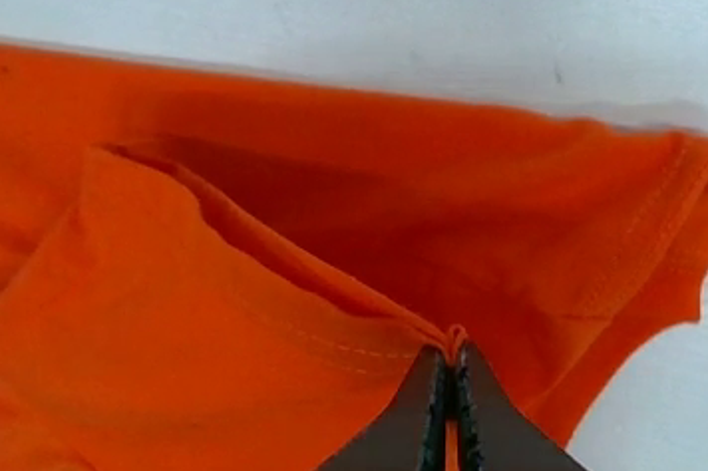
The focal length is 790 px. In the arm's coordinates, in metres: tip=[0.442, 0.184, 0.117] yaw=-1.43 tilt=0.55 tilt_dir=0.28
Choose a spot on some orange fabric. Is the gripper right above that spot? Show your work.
Orange fabric: pixel (98, 273)
Going straight down, the gripper lands at: (485, 198)
Offset right in the image: about -0.121 m
Offset up in the image: about -0.023 m
Image right, in the arm's axes = (cos(yaw), sin(yaw)) = (cos(-1.43), sin(-1.43)) = (0.140, -0.990)
Image up, in the arm's axes = (-sin(yaw), cos(yaw)) = (0.990, 0.140)
Move = offset right * image right + offset up * image up = -0.121 * (0.140, -0.990) + (-0.023) * (0.990, 0.140) = (-0.040, 0.117) m
Goal = tip + move = (0.442, 0.184) + (-0.040, 0.117) = (0.402, 0.301) m
Length of the move = sqrt((-0.040)^2 + 0.117^2) = 0.124 m
Lined up (within 0.02 m)? 0.124 >= 0.02, so no
